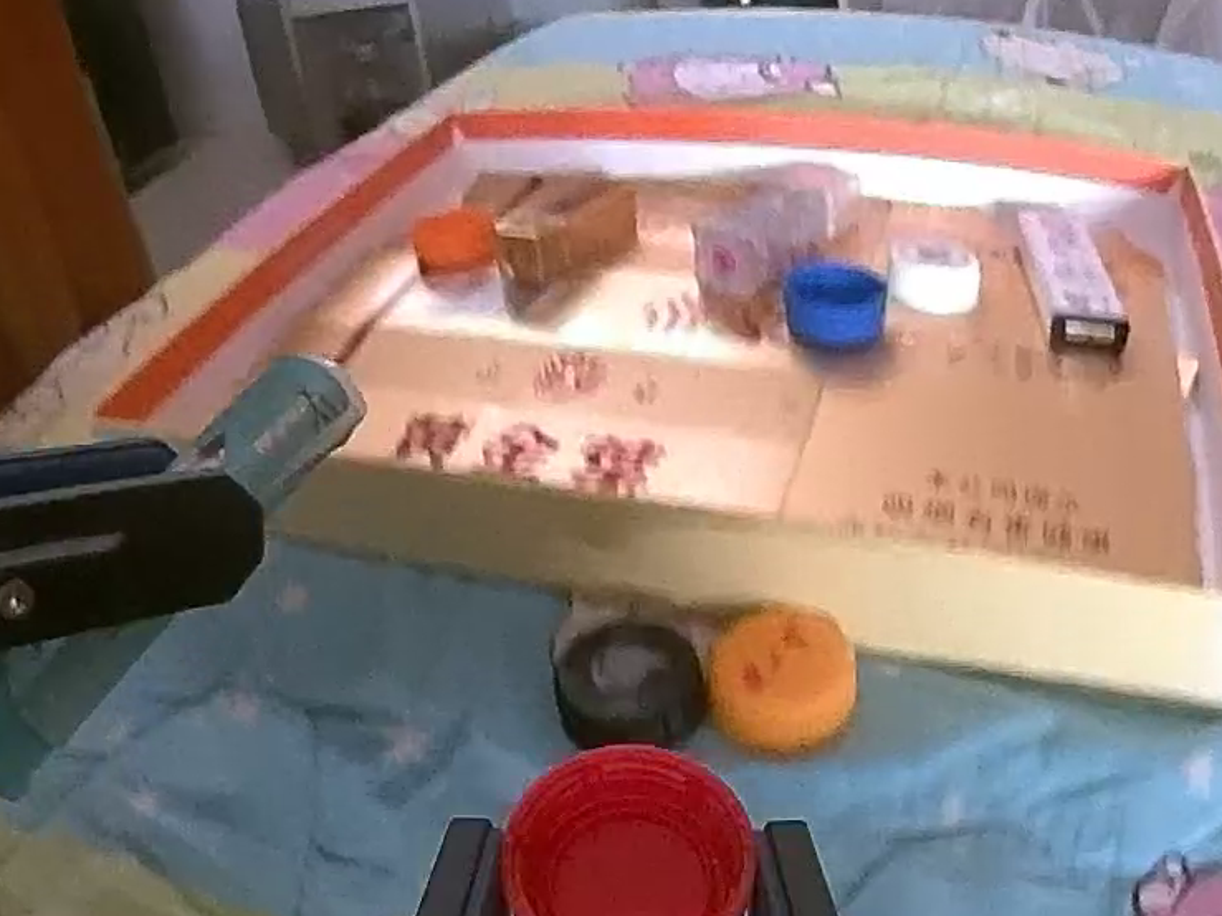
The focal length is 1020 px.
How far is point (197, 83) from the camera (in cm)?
251.4
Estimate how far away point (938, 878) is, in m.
0.17
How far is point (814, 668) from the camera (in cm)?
19.6
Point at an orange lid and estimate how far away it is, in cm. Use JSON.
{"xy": [779, 673], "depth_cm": 19.6}
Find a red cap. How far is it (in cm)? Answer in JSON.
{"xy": [632, 852], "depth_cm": 11.9}
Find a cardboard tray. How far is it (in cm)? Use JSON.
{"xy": [916, 591], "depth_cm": 19.4}
